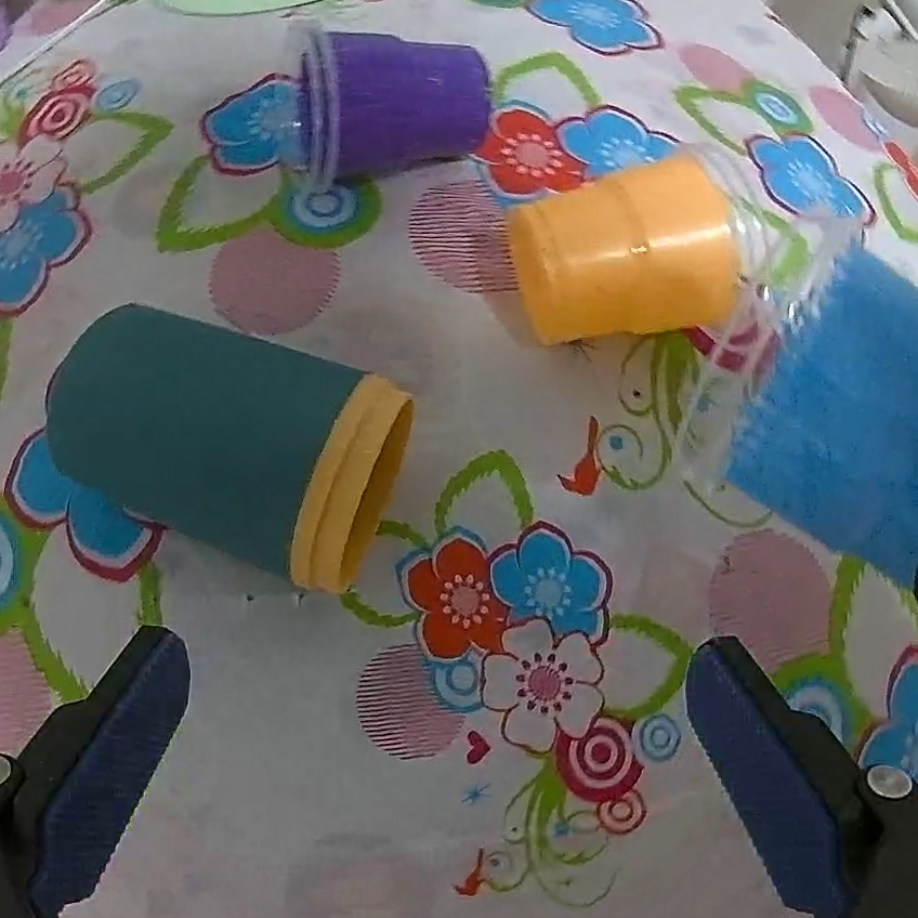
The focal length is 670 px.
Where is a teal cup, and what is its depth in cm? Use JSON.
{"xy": [221, 441], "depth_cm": 17.6}
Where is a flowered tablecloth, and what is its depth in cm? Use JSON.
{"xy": [317, 777], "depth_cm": 19.3}
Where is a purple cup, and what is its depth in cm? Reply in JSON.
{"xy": [394, 101], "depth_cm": 23.7}
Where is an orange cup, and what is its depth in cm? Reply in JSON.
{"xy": [628, 259], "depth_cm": 20.4}
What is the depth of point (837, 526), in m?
0.118
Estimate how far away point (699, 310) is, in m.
0.219
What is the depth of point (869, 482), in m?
0.108
